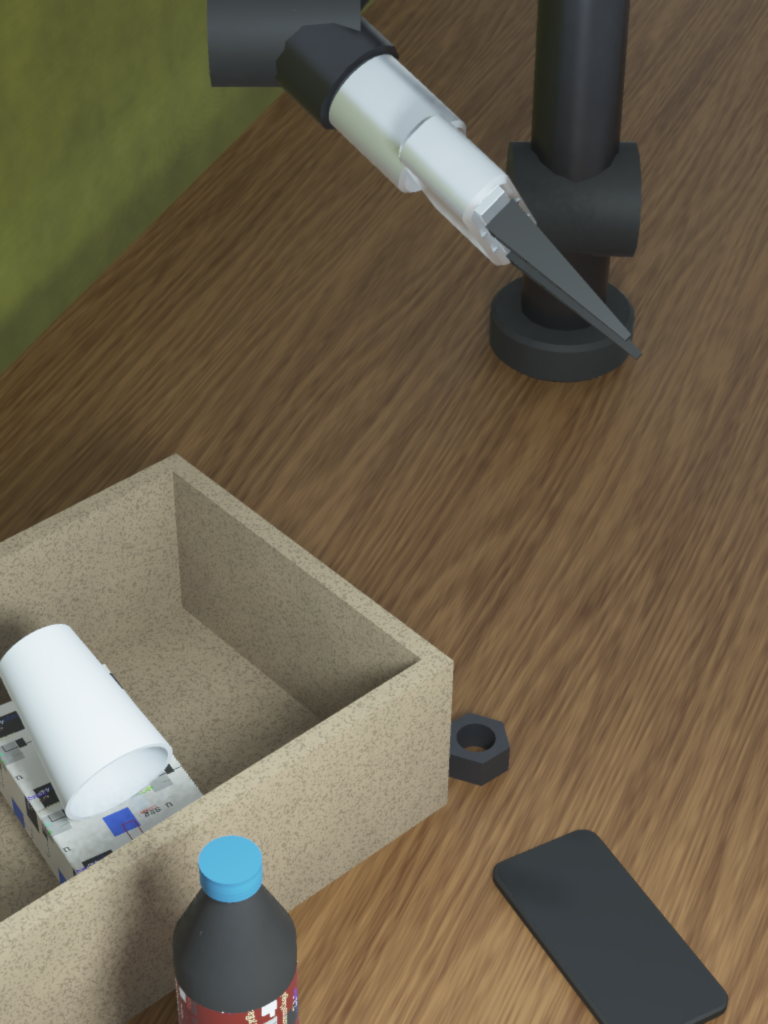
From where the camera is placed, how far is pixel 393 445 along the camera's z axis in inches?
60.12

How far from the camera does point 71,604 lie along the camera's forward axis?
51.28 inches

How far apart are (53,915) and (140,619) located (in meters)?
0.355

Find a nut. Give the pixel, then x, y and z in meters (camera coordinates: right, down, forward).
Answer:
[481,737], at (0.061, 0.141, 1.280)

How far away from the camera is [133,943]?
1089 millimetres

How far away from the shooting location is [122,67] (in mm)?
1847

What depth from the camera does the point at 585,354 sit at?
157.3 cm

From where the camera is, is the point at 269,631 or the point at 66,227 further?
the point at 66,227

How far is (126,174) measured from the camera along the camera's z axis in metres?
1.909

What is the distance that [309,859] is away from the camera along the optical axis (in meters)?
1.170

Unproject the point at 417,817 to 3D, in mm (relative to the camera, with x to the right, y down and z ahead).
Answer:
(20, 184, 1232)

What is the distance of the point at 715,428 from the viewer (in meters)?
1.548

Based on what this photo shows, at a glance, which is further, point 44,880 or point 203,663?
point 203,663

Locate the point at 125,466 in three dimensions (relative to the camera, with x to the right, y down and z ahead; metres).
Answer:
(-0.190, -0.034, 1.504)

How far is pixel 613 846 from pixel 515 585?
0.241 m

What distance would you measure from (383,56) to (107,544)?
35.1 centimetres

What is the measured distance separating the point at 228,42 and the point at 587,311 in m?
0.277

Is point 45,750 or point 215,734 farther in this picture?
point 215,734

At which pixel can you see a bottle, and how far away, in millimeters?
(235,944), 971 millimeters
